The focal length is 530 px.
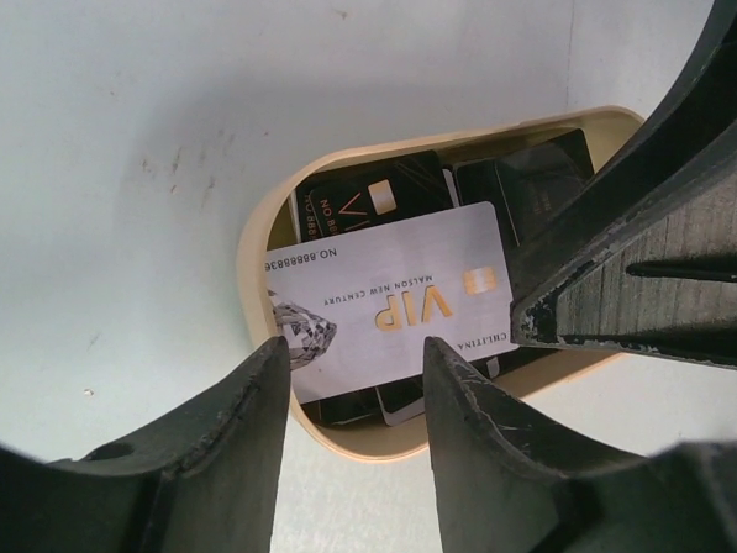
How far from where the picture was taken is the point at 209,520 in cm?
6.6

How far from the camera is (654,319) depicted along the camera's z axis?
0.140m

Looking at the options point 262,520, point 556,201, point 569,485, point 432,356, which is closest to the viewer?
point 569,485

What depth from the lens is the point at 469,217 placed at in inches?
7.88

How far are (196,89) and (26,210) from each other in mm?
69

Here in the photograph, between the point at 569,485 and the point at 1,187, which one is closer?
the point at 569,485

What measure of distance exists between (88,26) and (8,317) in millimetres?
97

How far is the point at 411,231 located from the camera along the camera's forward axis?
191 millimetres

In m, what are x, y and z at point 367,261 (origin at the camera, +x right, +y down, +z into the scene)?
(0.000, -0.005, 0.186)

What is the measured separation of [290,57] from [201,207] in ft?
0.221

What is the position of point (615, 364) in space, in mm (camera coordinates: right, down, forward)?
(130, 47, 279)

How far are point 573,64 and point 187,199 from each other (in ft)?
0.654

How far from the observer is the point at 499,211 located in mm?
209

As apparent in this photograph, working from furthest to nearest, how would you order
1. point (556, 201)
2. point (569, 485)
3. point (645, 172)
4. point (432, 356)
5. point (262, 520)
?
point (556, 201) → point (645, 172) → point (432, 356) → point (262, 520) → point (569, 485)

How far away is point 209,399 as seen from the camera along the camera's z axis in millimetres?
98

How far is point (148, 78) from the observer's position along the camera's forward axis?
18.0 cm

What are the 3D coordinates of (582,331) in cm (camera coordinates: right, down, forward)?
(5.8, 1.5, 14.6)

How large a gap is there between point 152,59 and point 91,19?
0.069 ft

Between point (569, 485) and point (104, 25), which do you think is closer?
point (569, 485)

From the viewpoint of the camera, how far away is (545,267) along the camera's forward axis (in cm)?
17.0

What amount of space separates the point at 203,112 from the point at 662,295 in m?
0.157

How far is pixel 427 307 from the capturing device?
192 mm
